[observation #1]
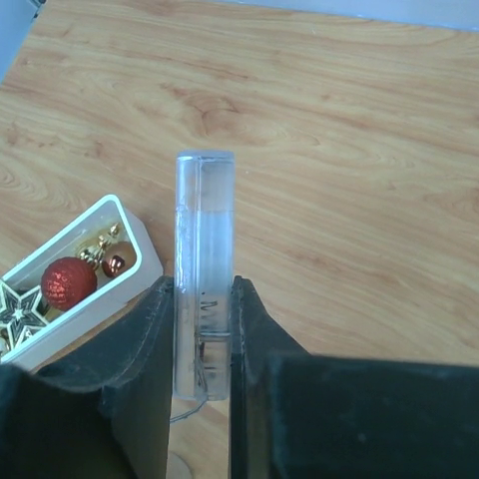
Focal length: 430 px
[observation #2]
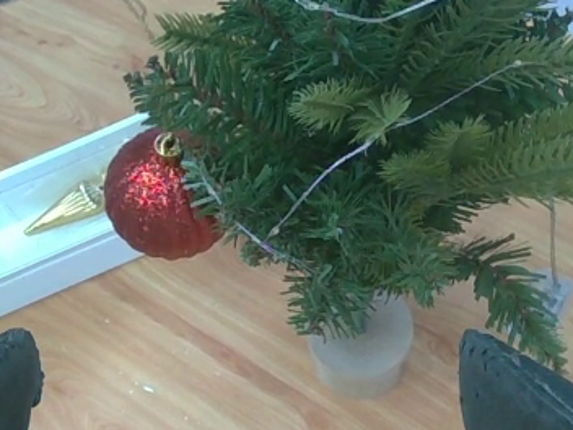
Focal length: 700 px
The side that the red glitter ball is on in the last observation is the left.
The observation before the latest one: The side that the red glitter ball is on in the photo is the left.
